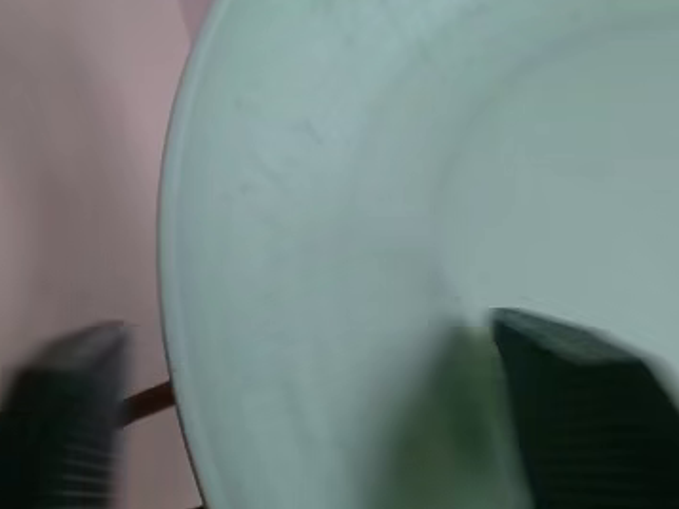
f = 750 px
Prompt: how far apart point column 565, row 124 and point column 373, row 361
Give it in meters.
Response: roughly 0.063 m

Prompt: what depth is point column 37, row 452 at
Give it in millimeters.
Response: About 65 mm from the camera.

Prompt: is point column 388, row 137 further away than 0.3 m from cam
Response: No

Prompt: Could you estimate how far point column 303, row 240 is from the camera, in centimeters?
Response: It's 10.6 cm away.

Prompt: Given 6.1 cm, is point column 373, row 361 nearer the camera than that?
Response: No

